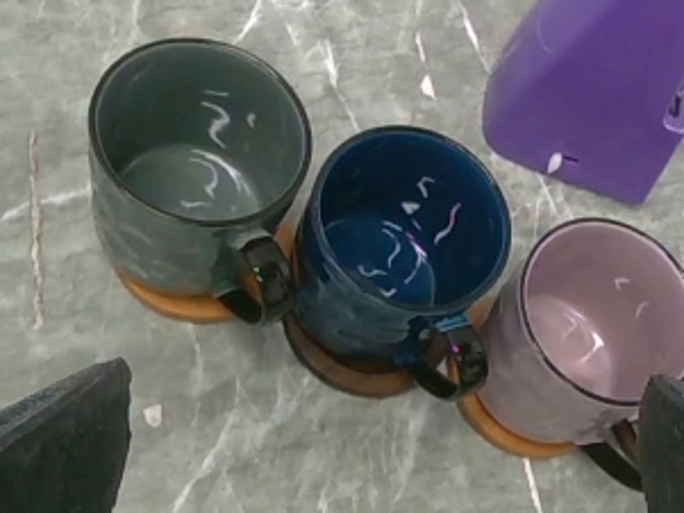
The orange-brown coaster at x=362, y=382 sits, compared with the dark green-grey cup at x=196, y=125, to the right in the photo.
To place the dark green-grey cup at x=196, y=125 at the navy cup at x=403, y=244, the robot would have to move it horizontally to the right in the image.
In image terms, the vertical direction the orange-brown coaster at x=362, y=382 must move to reach the navy cup at x=403, y=244 is up.
The lilac cup at x=598, y=314, when compared with the dark green-grey cup at x=196, y=125 in the photo, sits on the right.
The vertical direction in the picture that takes the lilac cup at x=598, y=314 to the dark green-grey cup at x=196, y=125 is up.
